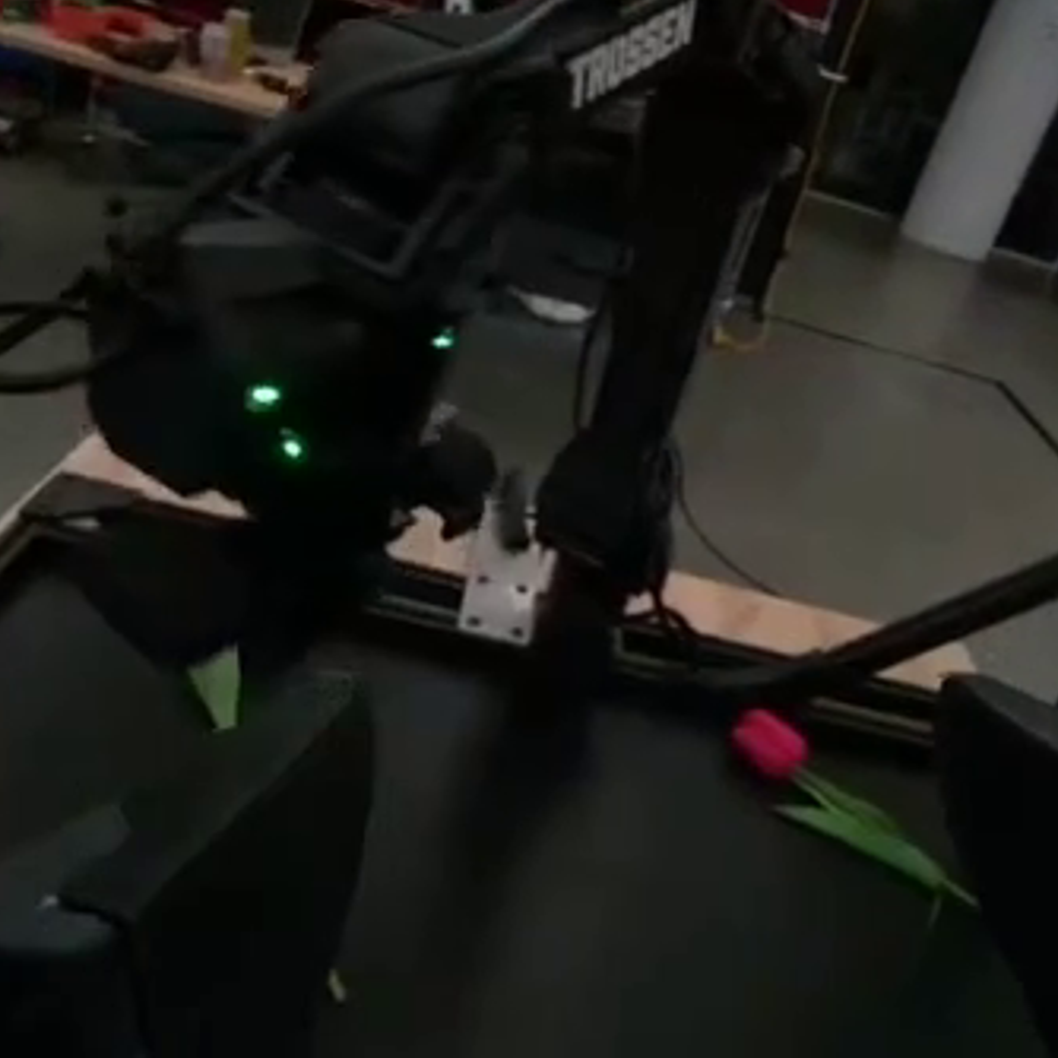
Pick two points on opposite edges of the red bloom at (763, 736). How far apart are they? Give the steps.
Actual size ~ 4.8 cm
Opposite edges: (743, 716), (797, 770)
Apparent size = sqrt((797 - 743)**2 + (770 - 716)**2) = 76 px
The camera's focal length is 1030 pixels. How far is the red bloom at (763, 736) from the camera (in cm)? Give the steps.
Depth = focal length * actual size / apparent size = 1030 * 4.8 / 76 = 65.1 cm
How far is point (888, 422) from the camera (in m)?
3.942
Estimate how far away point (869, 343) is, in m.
4.813
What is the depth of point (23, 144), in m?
4.092
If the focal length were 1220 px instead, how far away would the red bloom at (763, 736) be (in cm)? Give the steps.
Depth = focal length * actual size / apparent size = 1220 * 4.8 / 76 = 77.1 cm
